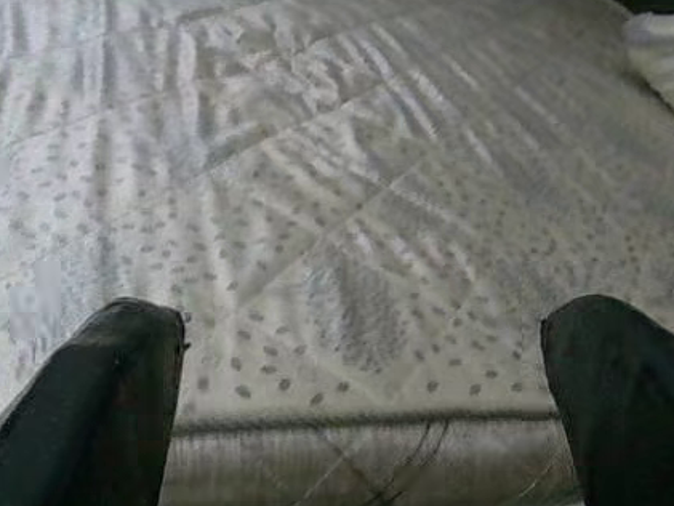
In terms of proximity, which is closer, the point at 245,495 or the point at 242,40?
the point at 245,495

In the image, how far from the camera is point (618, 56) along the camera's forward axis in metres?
1.071

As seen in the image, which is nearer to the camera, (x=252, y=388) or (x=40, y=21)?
(x=252, y=388)

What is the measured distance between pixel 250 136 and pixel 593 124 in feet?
1.479

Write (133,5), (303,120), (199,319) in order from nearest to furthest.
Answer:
(199,319) → (303,120) → (133,5)

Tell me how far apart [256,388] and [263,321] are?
0.048 meters

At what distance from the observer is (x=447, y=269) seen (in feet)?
1.474

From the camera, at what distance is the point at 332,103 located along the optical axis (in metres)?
0.608

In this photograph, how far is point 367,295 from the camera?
1.327 ft

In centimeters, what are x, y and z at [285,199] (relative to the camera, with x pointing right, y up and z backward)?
(-3.6, 3.7, -46.0)

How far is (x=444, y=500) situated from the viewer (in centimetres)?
34.6

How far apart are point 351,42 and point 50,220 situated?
470 millimetres

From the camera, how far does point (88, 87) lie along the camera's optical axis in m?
0.505

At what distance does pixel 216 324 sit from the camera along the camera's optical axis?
35.0 centimetres

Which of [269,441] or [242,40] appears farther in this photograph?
[242,40]

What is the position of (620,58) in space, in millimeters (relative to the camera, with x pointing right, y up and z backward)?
(450, 308, -1065)

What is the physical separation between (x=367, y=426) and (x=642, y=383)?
0.862 feet

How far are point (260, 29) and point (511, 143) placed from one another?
0.945ft

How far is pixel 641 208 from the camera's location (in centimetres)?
62.5

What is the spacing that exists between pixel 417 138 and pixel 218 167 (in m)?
0.207

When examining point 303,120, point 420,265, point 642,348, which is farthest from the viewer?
point 303,120

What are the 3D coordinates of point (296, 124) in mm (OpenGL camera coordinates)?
(-34, 108, -555)

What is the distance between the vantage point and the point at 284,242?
16.57 inches
